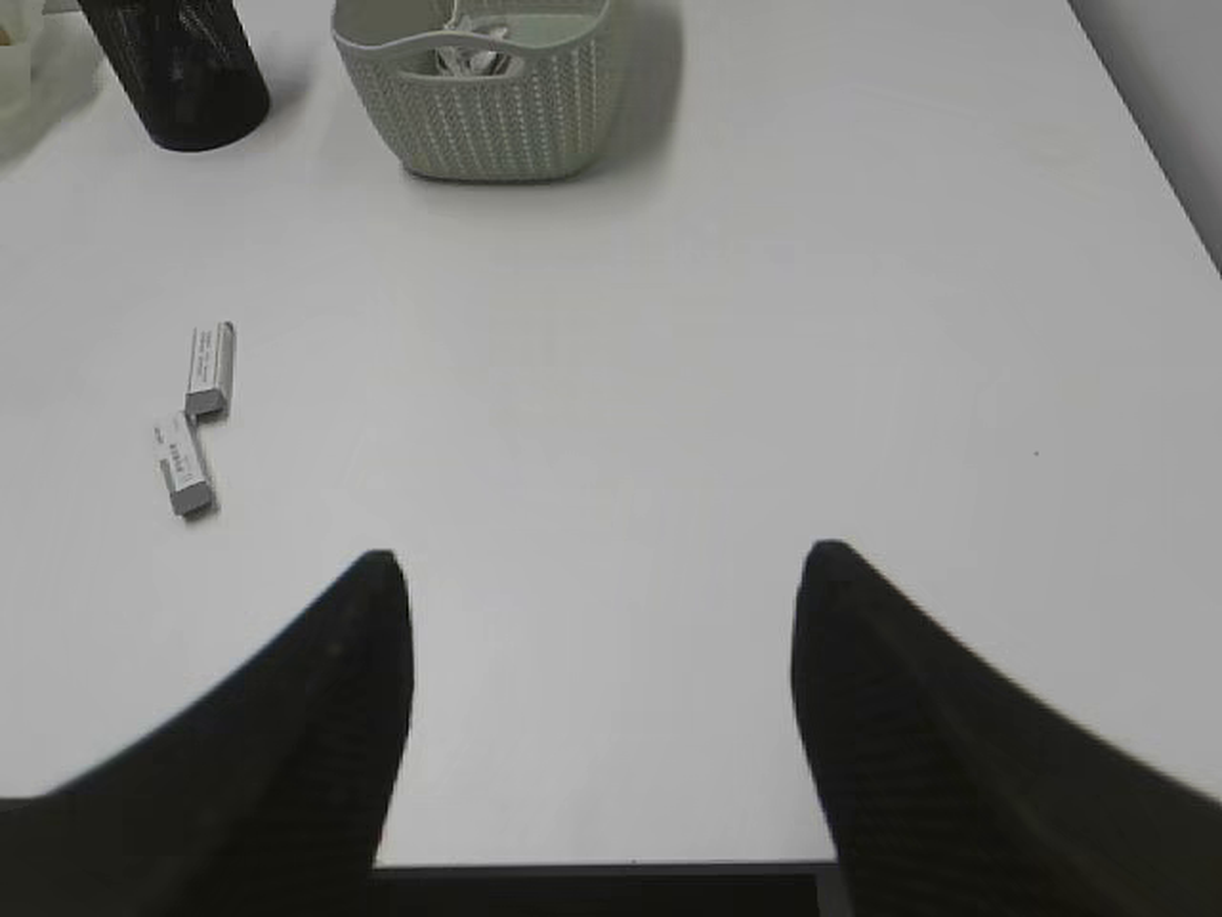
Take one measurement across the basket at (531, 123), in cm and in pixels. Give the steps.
True size ≈ 13.8 cm
Opposite edges: (358, 90), (619, 90)
Apparent size = 619 - 358 = 261 px
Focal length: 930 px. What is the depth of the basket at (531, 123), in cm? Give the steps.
Distance = focal length · true size / apparent size = 930 · 13.8 / 261 = 49.2 cm
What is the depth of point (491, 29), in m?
0.63
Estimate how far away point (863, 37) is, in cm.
58.9
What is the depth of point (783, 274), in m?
0.47
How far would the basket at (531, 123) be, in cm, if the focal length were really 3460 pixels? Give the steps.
Distance = focal length · true size / apparent size = 3460 · 13.8 / 261 = 182.9 cm
